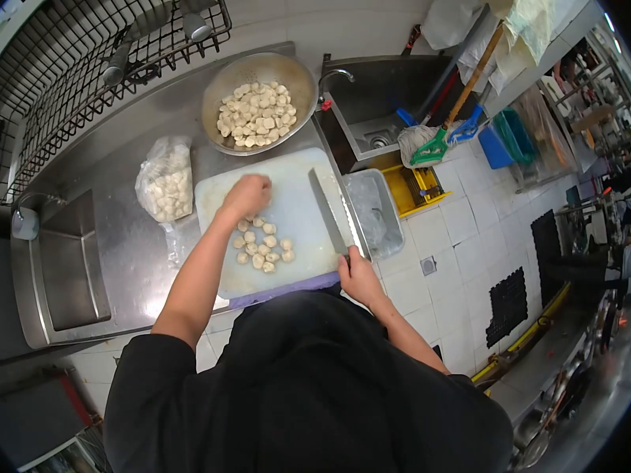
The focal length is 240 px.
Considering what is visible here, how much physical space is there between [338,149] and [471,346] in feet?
5.695

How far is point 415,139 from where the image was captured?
2.754ft

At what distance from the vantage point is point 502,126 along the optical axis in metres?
1.350

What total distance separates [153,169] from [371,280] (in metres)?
0.613

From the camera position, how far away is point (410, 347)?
16.54 inches

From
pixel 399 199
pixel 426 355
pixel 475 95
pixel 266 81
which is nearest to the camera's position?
pixel 426 355

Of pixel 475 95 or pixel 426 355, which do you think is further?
pixel 475 95

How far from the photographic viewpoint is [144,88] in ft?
1.580

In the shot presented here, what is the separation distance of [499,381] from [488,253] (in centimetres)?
99.8

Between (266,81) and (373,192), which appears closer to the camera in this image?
(266,81)

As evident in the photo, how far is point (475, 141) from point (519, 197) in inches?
26.31

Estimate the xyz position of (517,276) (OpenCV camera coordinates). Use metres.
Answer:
(1.785, 0.370, 1.557)

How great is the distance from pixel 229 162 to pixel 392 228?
755 millimetres

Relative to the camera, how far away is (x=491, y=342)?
1481 millimetres

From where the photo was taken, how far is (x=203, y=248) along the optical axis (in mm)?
403

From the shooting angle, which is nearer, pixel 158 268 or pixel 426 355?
pixel 426 355

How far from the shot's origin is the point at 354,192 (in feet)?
3.499

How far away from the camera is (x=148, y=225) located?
2.036 ft

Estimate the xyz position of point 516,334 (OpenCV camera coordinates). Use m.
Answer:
(1.805, 0.884, 1.455)

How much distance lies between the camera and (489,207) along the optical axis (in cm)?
161.2

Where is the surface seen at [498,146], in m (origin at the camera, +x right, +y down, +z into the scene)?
(1.508, -0.708, 1.450)

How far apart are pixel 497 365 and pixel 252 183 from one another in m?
2.087

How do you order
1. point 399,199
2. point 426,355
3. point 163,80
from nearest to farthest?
point 426,355, point 163,80, point 399,199
